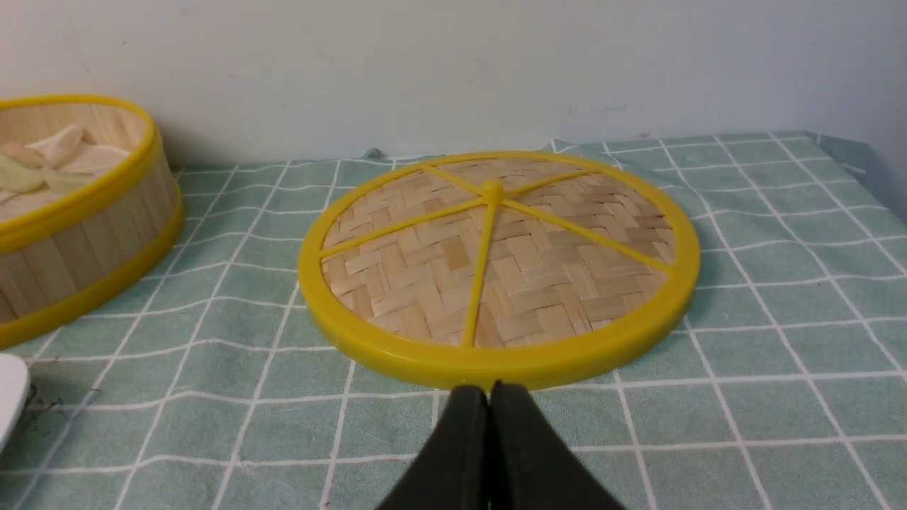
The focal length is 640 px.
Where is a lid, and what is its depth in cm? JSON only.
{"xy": [496, 283], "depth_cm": 36.0}
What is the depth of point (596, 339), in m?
0.33
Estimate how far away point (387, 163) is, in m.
0.55
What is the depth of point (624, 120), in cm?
54.1
